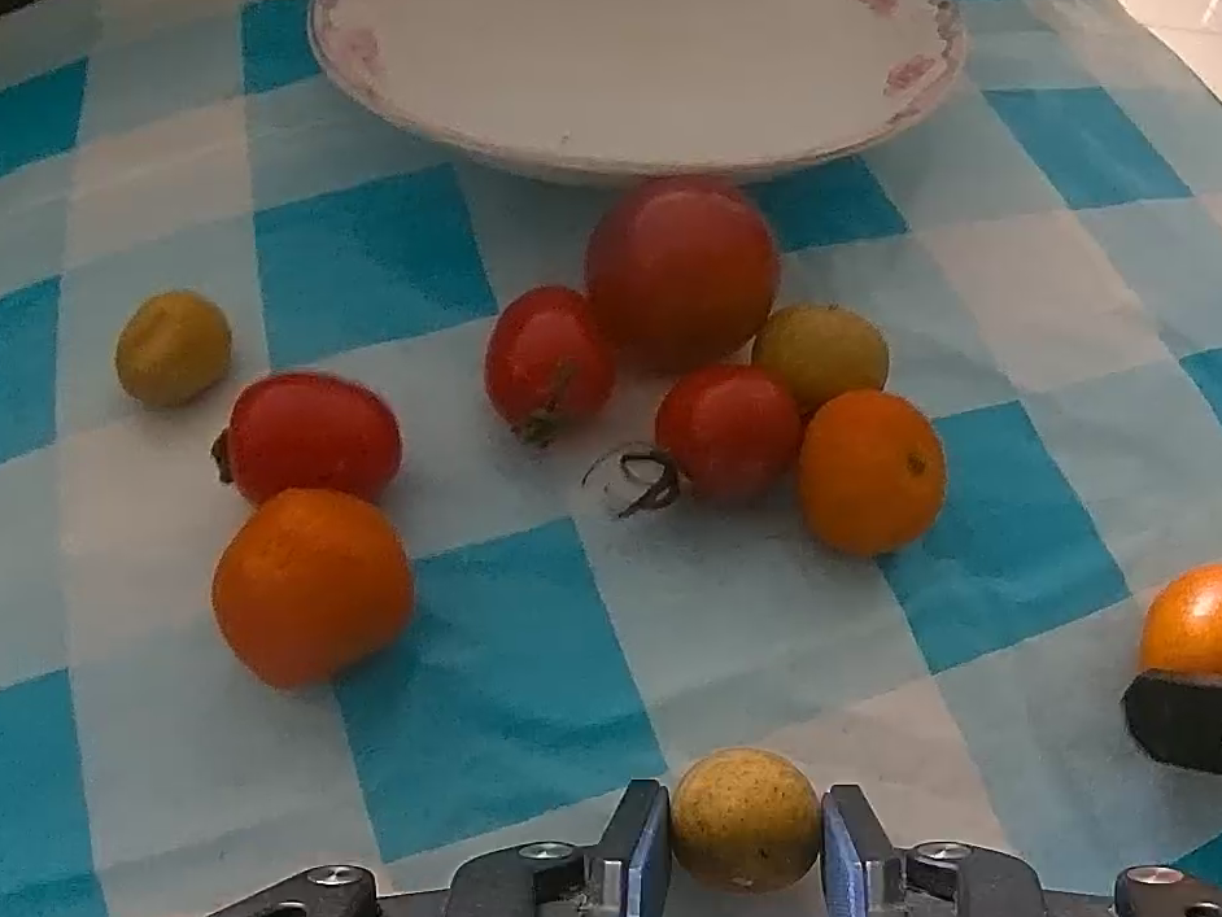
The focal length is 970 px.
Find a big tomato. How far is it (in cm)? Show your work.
Position in the image: (685, 267)
Edges: (593, 306), (771, 235)
Apparent span = sqrt((771 - 593)**2 + (306 - 235)**2) = 192 px
Physical span ~ 4.1 cm
Depth = focal length * physical span / apparent span = 970 * 4.1 / 192 = 20.7 cm
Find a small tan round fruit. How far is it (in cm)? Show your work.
Position in the image: (742, 806)
Edges: (746, 749), (746, 891)
Apparent span = 891 - 749 = 142 px
Physical span ~ 2.2 cm
Depth = focal length * physical span / apparent span = 970 * 2.2 / 142 = 15.0 cm
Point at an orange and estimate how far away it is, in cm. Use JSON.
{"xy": [310, 583], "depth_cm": 14.9}
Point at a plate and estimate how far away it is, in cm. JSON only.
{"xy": [598, 21], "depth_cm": 25.9}
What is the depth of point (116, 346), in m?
0.18
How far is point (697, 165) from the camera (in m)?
0.20
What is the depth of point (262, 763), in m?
0.16
